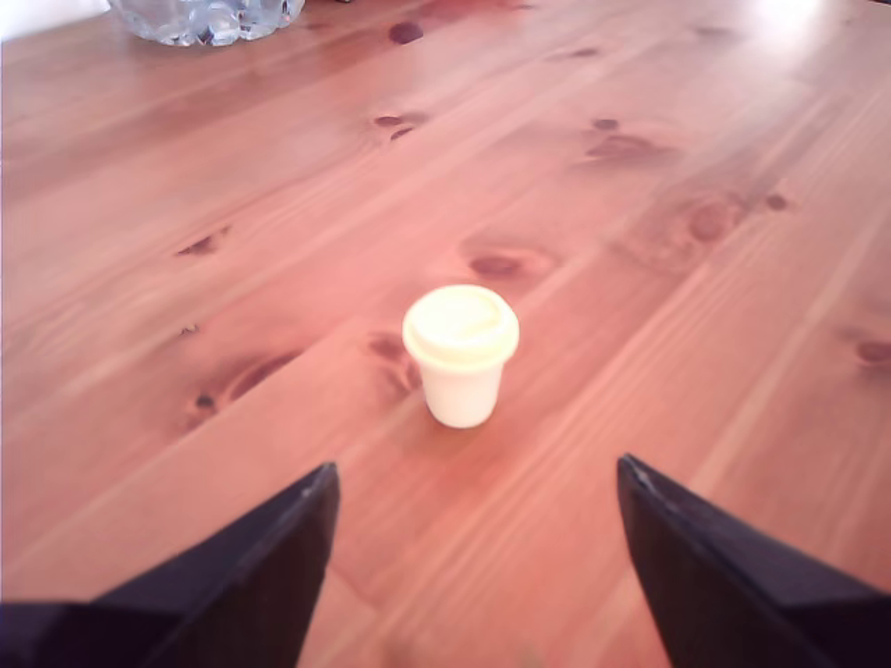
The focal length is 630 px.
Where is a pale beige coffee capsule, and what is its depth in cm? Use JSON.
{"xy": [460, 330], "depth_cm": 19.3}
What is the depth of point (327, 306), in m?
0.27
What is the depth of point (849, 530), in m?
0.19
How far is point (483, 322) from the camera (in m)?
0.20
